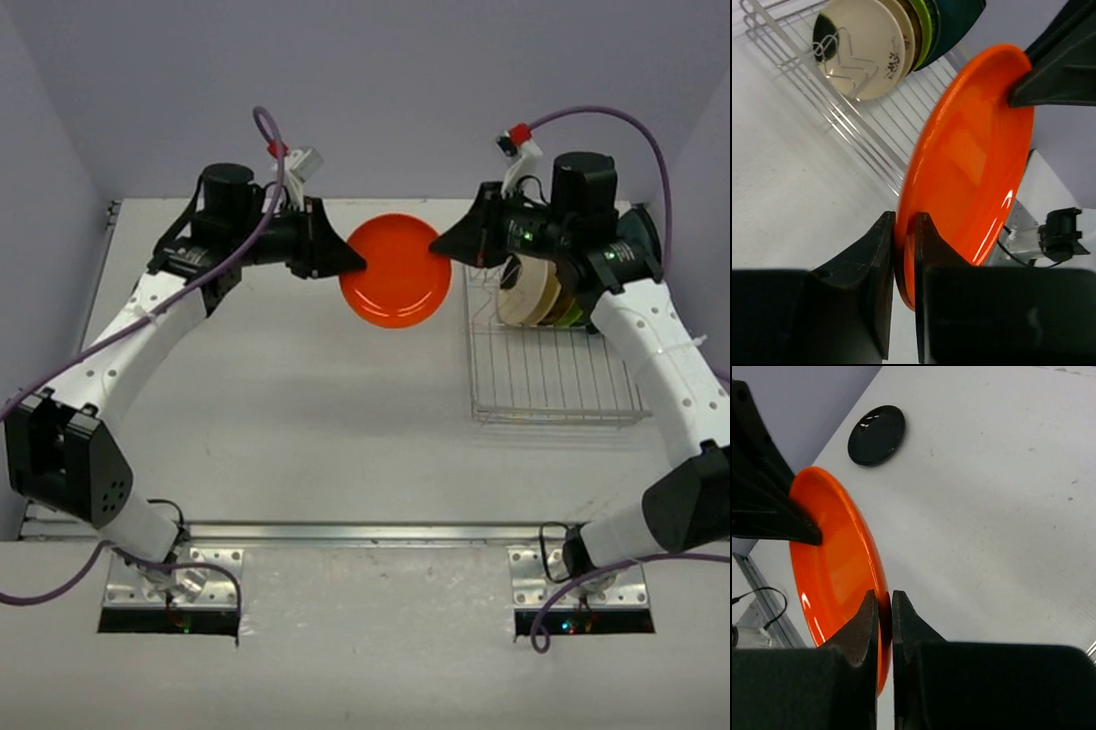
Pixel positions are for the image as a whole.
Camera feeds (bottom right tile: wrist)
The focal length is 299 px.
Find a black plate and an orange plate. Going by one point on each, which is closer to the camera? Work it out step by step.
Black plate: at (877, 437), depth ≈ 65.8 cm
Orange plate: at (835, 571), depth ≈ 22.1 cm
Comparison: 22.1 < 65.8
Answer: orange plate
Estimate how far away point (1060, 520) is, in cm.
42.3
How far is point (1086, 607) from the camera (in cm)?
37.6
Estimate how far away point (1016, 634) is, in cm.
40.8
